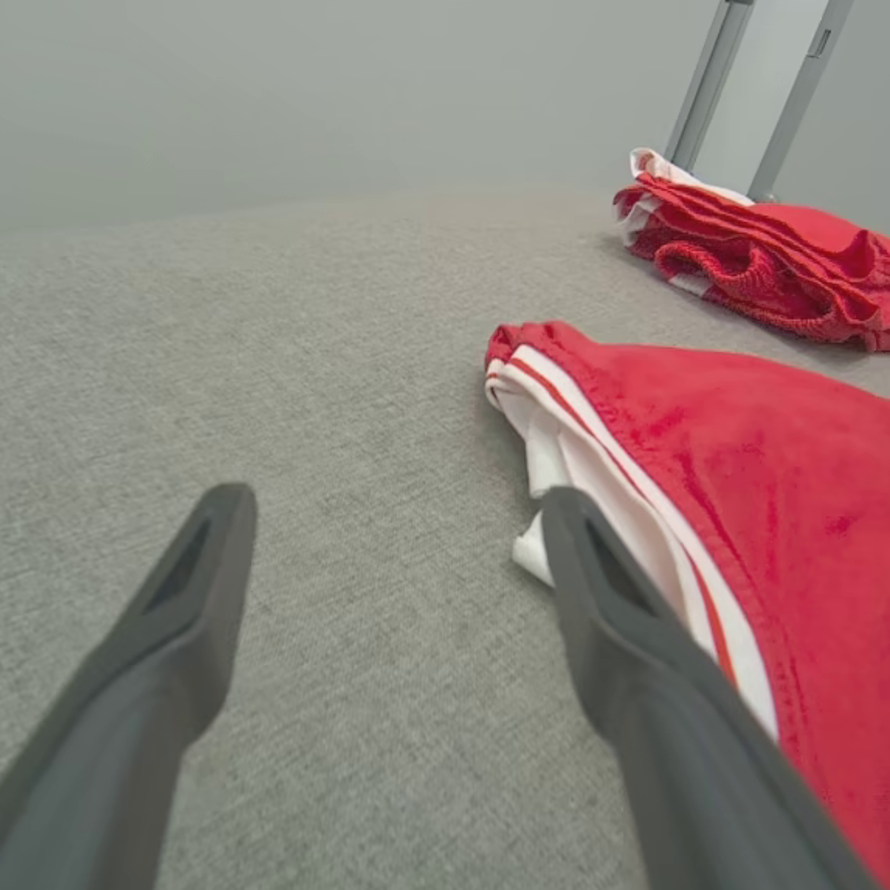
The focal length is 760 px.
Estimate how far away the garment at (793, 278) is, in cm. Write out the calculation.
Actual span ≈ 6.0 cm
Endpoints: (776, 326), (817, 212)
Span in the image = √((817 − 776)² + (326 − 212)²) = 121 px
Distance = focal length × actual span / span in the image = 760 × 6.0 / 121 = 37.7 cm
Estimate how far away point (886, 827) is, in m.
0.155
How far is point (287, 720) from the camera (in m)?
0.157
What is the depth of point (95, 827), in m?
0.063
